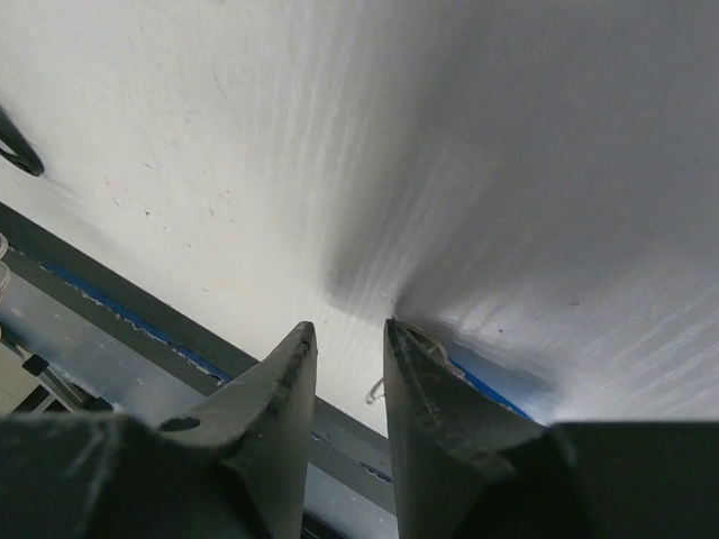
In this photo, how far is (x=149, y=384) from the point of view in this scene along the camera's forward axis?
0.42m

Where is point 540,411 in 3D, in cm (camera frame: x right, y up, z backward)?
(5.5, -4.3, -14.7)

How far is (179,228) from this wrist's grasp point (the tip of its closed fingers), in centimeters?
7.9

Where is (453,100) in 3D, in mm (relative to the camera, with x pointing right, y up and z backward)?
(17, 31, -90)

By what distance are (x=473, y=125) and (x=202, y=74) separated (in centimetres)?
6.8

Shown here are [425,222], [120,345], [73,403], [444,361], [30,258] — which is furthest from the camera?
[73,403]

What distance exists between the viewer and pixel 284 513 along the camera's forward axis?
0.260ft

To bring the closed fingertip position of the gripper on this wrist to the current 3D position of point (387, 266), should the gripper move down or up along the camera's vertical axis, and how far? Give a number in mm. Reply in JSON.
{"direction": "up", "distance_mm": 20}

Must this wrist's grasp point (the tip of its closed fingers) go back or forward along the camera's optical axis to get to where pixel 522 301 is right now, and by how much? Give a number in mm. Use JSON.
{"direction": "back", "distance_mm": 32}

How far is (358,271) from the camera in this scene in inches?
5.61

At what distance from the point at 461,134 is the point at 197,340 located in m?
0.21

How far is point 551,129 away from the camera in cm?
8.5

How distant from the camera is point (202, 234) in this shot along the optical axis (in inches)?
6.84

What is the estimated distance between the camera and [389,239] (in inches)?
4.96

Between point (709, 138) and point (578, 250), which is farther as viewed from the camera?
point (578, 250)

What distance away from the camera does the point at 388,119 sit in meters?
0.10

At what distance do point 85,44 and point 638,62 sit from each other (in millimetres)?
134

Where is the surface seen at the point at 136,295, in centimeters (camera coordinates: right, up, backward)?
(-12.3, -1.4, -26.4)

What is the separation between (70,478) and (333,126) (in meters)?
0.09

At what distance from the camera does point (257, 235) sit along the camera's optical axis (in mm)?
156

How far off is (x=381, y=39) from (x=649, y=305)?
0.248 feet

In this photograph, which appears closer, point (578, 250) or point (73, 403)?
point (578, 250)

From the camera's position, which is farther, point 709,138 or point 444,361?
point 444,361

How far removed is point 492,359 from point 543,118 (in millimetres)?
78

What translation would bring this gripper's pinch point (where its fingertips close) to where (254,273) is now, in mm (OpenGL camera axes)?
(-35, 18, -25)

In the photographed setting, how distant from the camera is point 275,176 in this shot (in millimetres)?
131

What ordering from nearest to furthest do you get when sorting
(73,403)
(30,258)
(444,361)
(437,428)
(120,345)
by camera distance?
(437,428)
(444,361)
(30,258)
(120,345)
(73,403)
